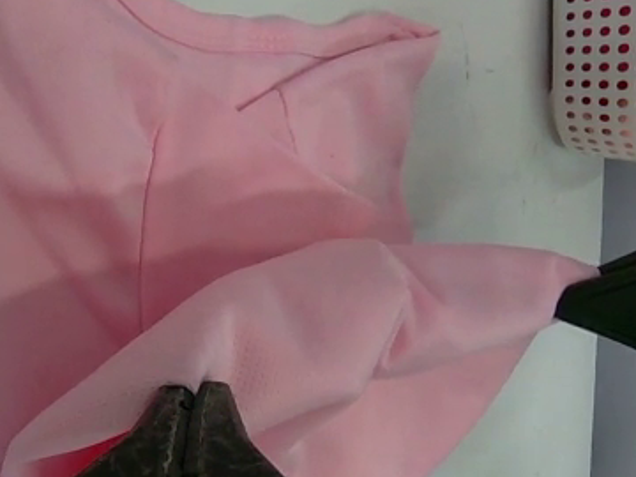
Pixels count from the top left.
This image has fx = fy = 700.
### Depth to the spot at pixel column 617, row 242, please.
72.9 cm

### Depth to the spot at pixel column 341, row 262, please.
20.4 cm

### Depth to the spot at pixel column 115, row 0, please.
22.6 cm

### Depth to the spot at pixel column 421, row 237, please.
41.1 cm

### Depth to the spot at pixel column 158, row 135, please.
23.9 cm

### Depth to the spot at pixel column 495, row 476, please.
53.2 cm

